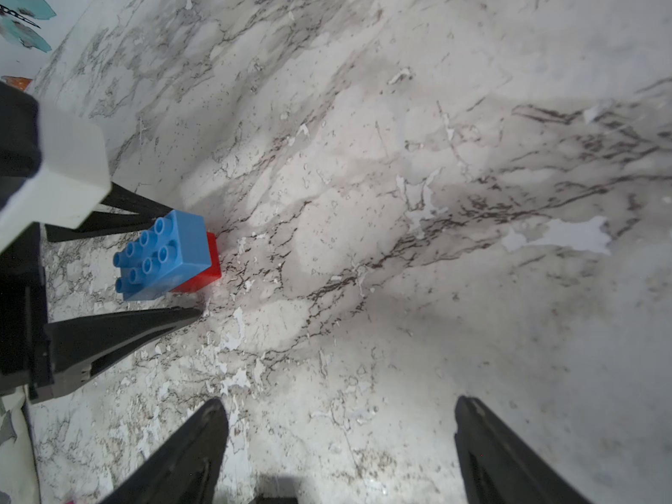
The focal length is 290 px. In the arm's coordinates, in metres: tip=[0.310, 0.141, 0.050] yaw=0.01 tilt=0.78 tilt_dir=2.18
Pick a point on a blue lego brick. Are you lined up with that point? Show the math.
Blue lego brick: at (166, 258)
Where the gripper would land, going straight down: (383, 385)
Offset right in the image ≈ -0.113 m
Offset up in the image ≈ 0.057 m
Image right, in the arm's axes = (cos(yaw), sin(yaw)) = (cos(0.01), sin(0.01)) = (1.000, 0.010)
Image up, in the arm's axes = (-sin(yaw), cos(yaw)) = (-0.010, 1.000)
Move = offset right · image right + offset up · image up = -0.113 · (1.000, 0.010) + 0.057 · (-0.010, 1.000) = (-0.114, 0.056) m
Target = tip + move = (0.310, 0.141) + (-0.114, 0.056) = (0.196, 0.197) m
Length of the move = √((-0.114)² + 0.056²) = 0.127 m
Lined up (within 0.02 m)? 0.127 ≥ 0.02, so no
